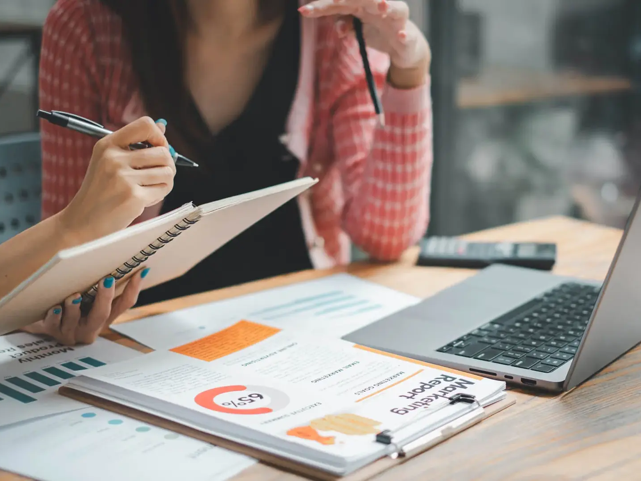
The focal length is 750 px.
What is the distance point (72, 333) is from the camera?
31.0 inches

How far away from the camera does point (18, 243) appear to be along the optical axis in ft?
2.45

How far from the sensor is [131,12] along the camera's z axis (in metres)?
1.18

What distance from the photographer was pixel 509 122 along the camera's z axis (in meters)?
2.44

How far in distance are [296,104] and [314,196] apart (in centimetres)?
16

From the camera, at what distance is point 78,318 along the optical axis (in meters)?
0.78

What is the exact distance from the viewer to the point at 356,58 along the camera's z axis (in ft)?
4.04

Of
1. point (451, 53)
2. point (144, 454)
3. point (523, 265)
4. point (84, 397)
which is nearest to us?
point (144, 454)

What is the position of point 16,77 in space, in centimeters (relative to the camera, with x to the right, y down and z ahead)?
(-98, -53, 246)

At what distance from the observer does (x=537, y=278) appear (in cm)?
98

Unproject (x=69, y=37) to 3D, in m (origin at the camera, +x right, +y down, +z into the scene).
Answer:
(-0.38, -0.31, 1.17)

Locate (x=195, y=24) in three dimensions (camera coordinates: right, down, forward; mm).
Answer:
(-207, -356, 1248)

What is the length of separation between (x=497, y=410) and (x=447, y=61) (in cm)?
180

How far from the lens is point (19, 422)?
622mm

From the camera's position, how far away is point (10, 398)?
2.18 feet

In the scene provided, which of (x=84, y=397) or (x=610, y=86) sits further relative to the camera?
(x=610, y=86)

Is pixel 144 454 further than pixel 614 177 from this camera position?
No

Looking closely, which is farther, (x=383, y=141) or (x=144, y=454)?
(x=383, y=141)

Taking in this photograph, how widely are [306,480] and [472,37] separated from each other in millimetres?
2005

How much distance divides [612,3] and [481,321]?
179 centimetres

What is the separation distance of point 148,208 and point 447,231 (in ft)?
4.84

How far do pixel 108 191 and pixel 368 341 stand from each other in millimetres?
300

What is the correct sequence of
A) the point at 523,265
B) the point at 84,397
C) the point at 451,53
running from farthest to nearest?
1. the point at 451,53
2. the point at 523,265
3. the point at 84,397
